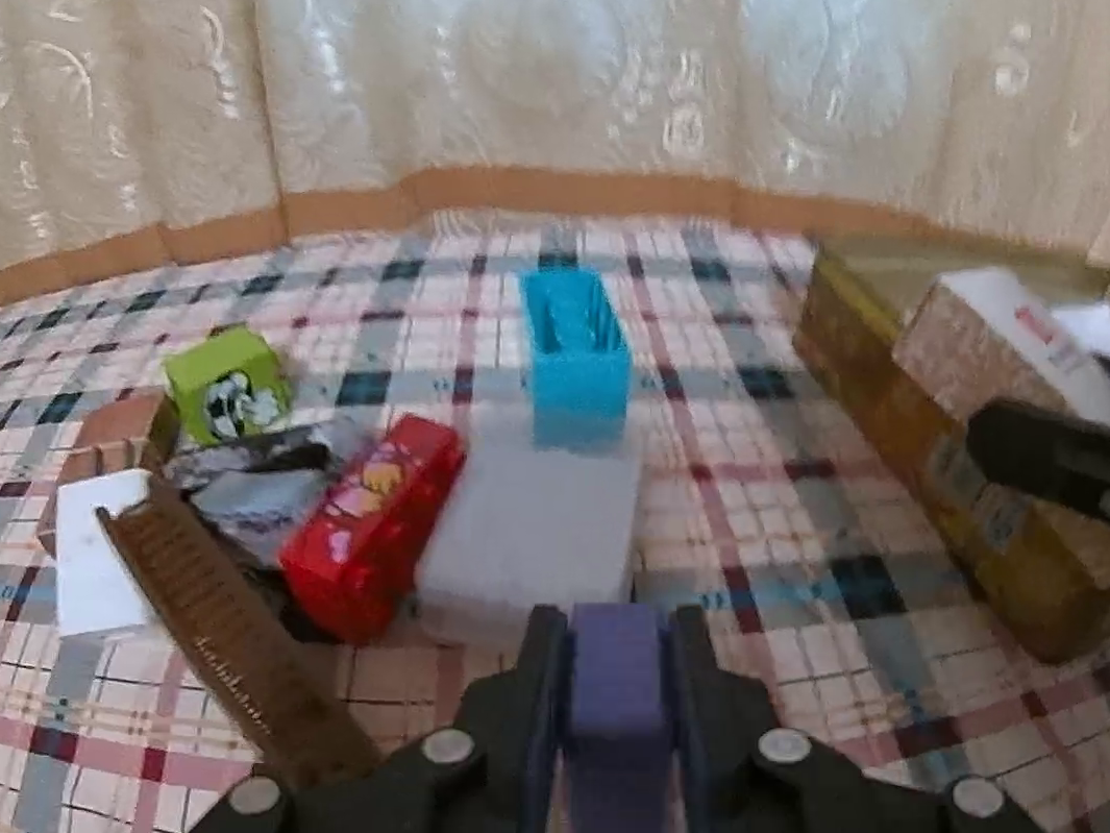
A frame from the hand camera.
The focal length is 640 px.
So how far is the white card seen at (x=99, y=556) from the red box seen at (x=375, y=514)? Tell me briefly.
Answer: roughly 3.4 inches
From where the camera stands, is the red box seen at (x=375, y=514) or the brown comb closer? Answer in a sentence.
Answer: The brown comb is closer to the camera.
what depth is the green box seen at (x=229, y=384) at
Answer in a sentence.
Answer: I'd estimate 7.8 inches.
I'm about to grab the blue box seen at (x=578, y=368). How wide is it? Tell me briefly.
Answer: 1.3 inches, roughly.
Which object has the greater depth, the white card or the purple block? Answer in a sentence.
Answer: The white card is further.
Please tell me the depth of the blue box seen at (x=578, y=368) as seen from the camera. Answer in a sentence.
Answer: It's roughly 7.8 inches from the lens.
